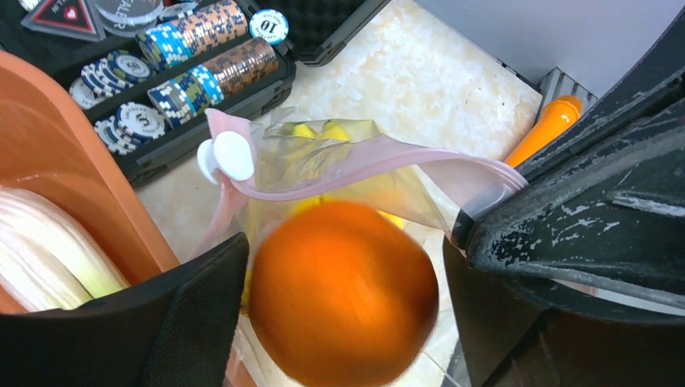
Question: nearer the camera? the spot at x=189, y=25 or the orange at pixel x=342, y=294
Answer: The orange at pixel x=342, y=294

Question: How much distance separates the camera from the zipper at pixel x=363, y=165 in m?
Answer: 0.098 m

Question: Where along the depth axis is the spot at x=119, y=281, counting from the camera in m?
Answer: 0.250 m

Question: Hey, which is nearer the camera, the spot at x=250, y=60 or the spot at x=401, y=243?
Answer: The spot at x=401, y=243

